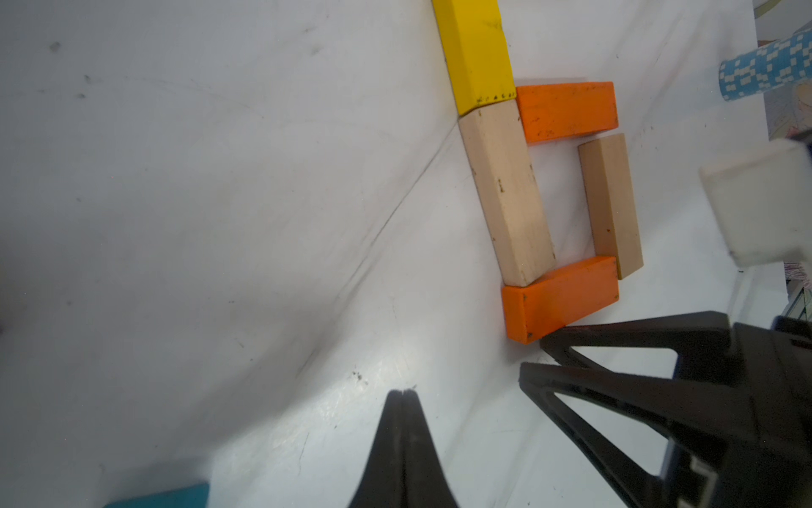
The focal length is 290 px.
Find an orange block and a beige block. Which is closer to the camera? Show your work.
Orange block: at (573, 290), depth ~ 16.8 cm
Beige block: at (492, 129), depth ~ 13.9 cm
Depths: 13.9 < 16.8
Closer: beige block
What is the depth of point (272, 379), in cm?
11.1
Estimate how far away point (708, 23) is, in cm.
27.5
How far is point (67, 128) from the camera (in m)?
0.086
